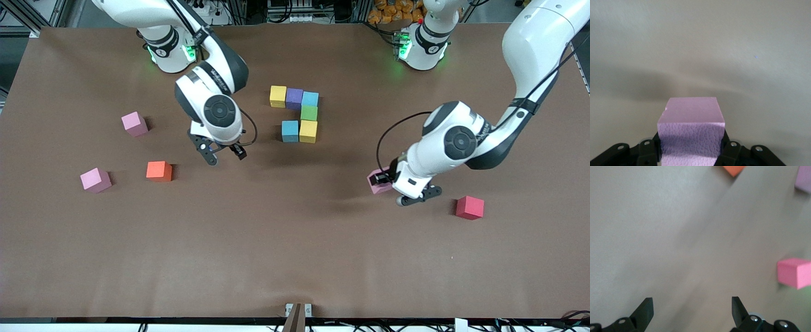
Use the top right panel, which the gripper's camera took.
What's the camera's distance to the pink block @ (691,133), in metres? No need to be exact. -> The pink block @ (691,133) sits about 0.12 m away.
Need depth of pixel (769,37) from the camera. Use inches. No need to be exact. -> It's about 12 in away.
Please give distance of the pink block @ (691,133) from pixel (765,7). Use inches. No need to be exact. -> The distance is about 12 in.
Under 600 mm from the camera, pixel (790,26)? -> Yes
